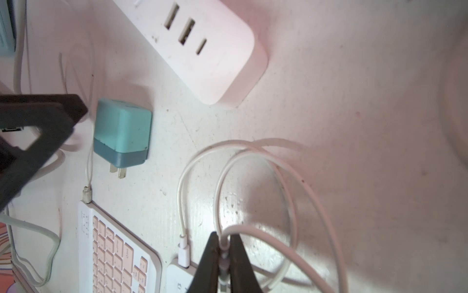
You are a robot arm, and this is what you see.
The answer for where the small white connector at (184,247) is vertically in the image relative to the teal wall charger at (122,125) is down.
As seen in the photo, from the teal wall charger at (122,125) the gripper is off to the right.
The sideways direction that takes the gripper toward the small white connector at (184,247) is left.
